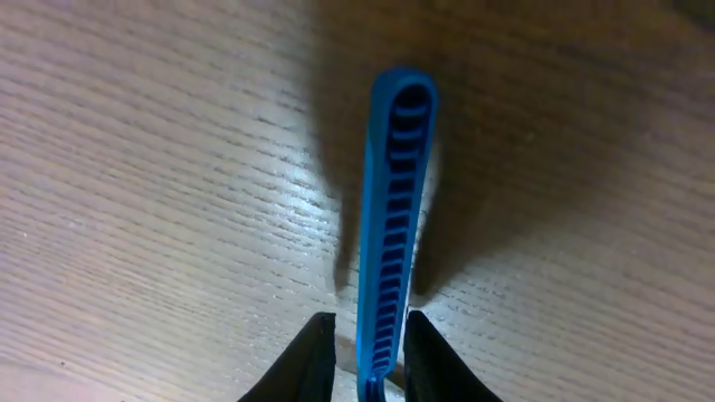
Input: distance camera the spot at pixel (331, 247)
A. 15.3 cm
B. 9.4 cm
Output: B. 9.4 cm
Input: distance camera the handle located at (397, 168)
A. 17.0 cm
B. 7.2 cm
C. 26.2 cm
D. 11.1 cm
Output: B. 7.2 cm
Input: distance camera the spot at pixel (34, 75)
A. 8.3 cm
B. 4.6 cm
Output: A. 8.3 cm
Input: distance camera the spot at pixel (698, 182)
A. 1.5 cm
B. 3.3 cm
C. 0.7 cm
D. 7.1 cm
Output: D. 7.1 cm
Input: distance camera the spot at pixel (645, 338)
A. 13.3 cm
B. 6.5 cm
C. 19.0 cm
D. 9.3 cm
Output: D. 9.3 cm
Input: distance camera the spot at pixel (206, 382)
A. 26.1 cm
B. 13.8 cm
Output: B. 13.8 cm
